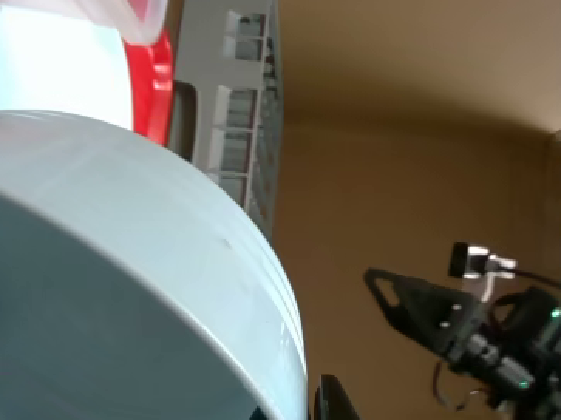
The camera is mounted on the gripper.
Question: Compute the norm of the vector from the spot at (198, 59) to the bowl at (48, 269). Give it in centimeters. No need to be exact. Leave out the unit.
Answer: 50

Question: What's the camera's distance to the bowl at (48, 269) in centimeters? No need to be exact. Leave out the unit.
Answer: 13

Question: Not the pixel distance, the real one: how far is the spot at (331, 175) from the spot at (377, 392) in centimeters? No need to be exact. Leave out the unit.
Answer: 49

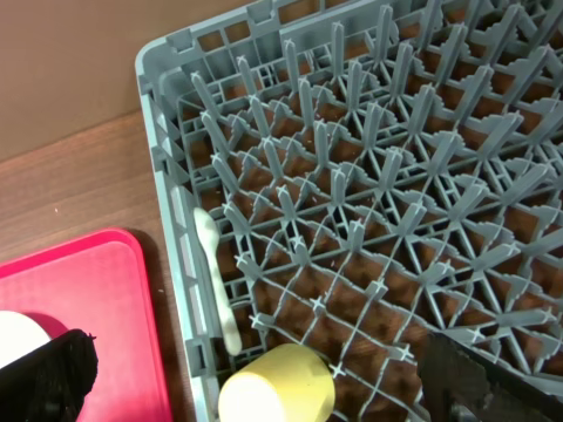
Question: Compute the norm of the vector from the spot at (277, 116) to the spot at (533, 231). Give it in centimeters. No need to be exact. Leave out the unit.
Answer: 29

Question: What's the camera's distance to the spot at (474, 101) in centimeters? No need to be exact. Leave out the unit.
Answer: 40

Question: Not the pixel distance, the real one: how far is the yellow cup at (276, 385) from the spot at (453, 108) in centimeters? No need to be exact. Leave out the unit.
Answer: 35

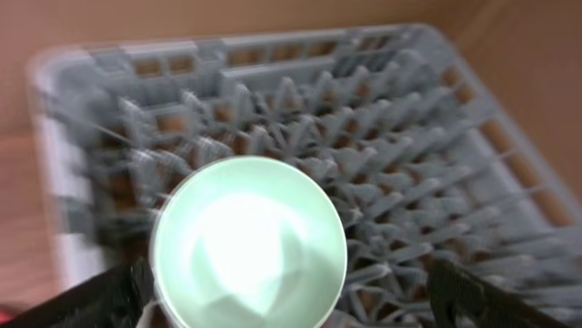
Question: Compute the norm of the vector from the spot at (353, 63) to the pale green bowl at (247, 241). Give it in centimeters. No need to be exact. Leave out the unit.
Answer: 31

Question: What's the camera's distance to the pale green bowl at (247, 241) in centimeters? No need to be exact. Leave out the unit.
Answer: 23

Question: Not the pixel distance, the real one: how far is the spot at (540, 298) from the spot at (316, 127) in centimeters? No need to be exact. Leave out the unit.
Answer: 33

